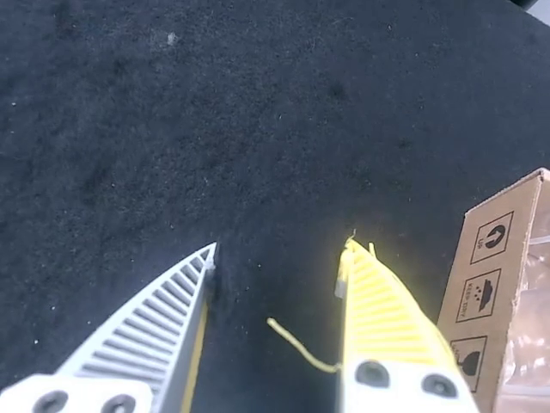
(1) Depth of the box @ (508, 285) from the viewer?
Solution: 16.1 centimetres
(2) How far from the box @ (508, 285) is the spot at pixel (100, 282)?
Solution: 17.3 centimetres
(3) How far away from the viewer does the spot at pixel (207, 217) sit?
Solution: 19.5 centimetres
